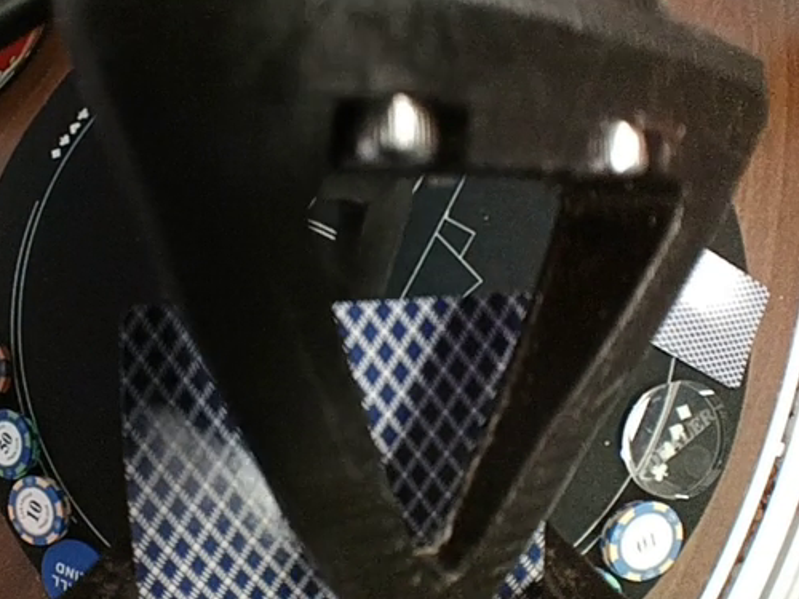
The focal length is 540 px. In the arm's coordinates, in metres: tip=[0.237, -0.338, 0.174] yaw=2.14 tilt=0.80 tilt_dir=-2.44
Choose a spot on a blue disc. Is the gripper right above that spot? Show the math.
Blue disc: at (69, 558)
Going straight down, the gripper lands at: (341, 527)
Error right in the picture ≈ -0.170 m
Error up in the picture ≈ -0.058 m
Picture right, in the arm's axes = (cos(yaw), sin(yaw)) = (cos(2.14), sin(2.14)) = (-0.539, 0.842)
Picture up, in the arm's axes = (-sin(yaw), cos(yaw)) = (-0.842, -0.539)
Move = error right · picture right + error up · picture up = -0.170 · (-0.539, 0.842) + (-0.058) · (-0.842, -0.539) = (0.140, -0.112) m
Goal = tip + move = (0.237, -0.338) + (0.140, -0.112) = (0.377, -0.450) m
Distance to move = √(0.140² + (-0.112)²) = 0.179 m
Lined up (within 0.02 m)? 0.179 ≥ 0.02, so no
